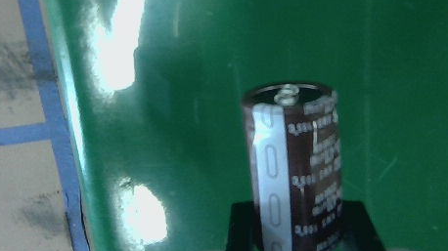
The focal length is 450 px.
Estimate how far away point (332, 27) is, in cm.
18.4
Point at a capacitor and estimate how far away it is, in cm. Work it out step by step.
Pixel: (291, 117)
Edge pixels: (251, 175), (339, 169)
Apparent span = sqrt((339 - 251)^2 + (175 - 169)^2) = 88 px
Real span: about 2.8 cm
Distance = focal length * real span / apparent span = 450 * 2.8 / 88 = 14.3 cm
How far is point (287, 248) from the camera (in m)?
0.140
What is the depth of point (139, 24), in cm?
17.4
